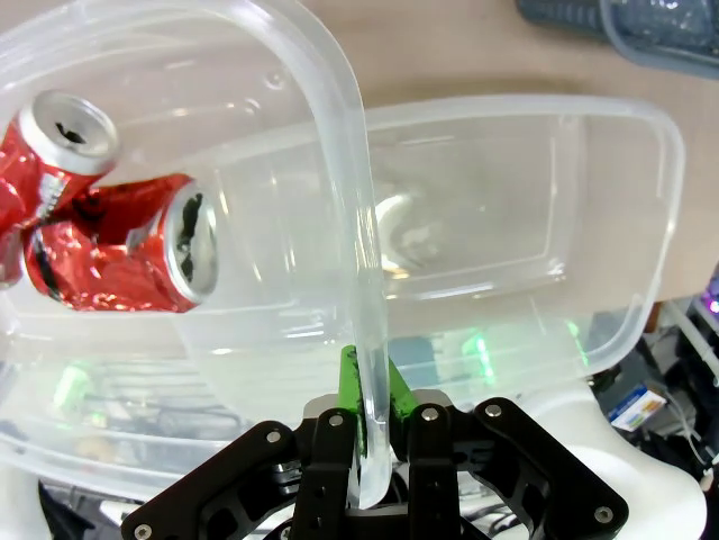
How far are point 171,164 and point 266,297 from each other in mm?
119

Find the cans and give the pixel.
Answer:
[106, 224]

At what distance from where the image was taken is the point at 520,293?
0.36 metres

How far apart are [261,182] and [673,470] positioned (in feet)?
1.55

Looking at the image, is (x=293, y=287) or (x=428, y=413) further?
(x=293, y=287)

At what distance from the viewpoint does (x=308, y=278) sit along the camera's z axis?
0.29 m

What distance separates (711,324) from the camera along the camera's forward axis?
1391 mm

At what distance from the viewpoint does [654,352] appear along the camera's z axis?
166.6cm

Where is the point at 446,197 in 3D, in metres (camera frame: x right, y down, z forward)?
(0.066, -0.061, 0.302)

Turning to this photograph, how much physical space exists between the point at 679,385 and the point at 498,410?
2540 mm

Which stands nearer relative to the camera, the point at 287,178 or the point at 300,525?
the point at 300,525

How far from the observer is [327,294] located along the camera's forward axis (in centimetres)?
29.8

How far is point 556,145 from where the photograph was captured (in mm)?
278

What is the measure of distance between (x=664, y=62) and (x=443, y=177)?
0.595ft

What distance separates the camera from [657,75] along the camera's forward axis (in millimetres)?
239

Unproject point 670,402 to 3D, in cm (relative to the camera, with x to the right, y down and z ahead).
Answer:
(145.1, 58.1, 145.1)

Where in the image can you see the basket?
(349, 201)

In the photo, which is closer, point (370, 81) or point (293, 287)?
point (370, 81)

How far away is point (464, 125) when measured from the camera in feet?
0.89
